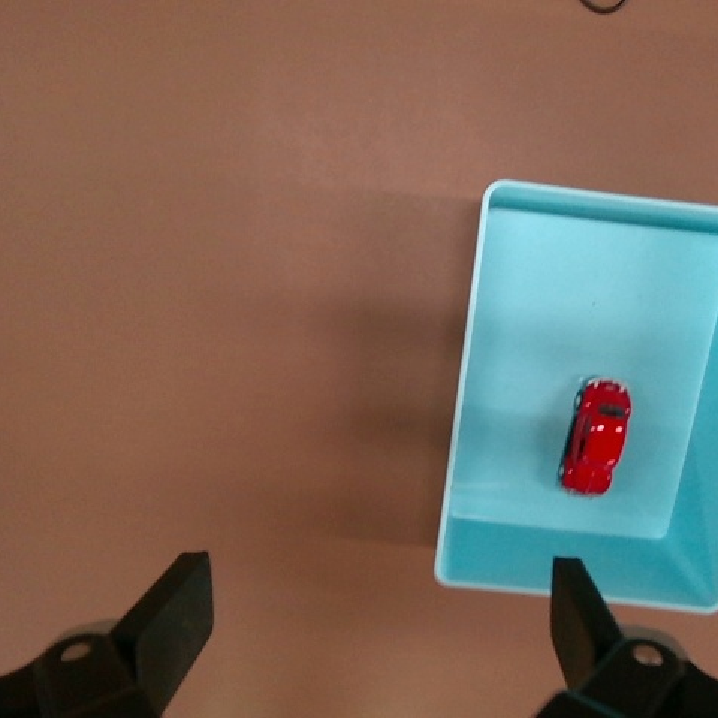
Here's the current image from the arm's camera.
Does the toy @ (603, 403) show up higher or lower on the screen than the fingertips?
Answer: Higher.
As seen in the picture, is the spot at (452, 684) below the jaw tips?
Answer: Yes.
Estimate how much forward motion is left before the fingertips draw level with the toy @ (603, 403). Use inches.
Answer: 13.6 inches.
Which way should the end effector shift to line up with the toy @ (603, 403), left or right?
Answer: Right.
